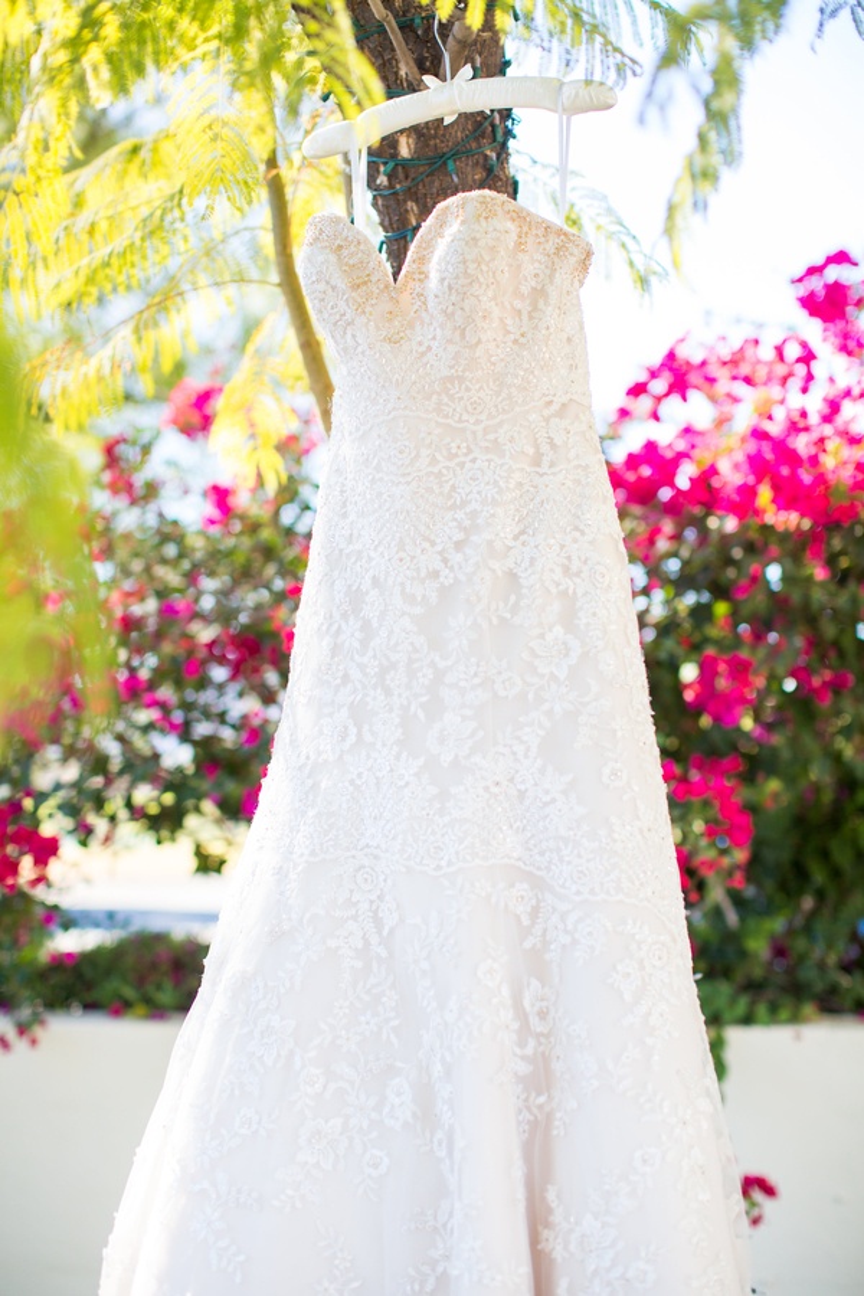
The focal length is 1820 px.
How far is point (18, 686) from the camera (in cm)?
159.3
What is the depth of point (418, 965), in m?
2.267
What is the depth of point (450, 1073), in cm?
221.4
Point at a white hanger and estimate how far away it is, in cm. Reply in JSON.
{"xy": [450, 110], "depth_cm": 245.8}
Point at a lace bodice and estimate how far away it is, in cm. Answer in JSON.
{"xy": [452, 311], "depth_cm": 243.9}
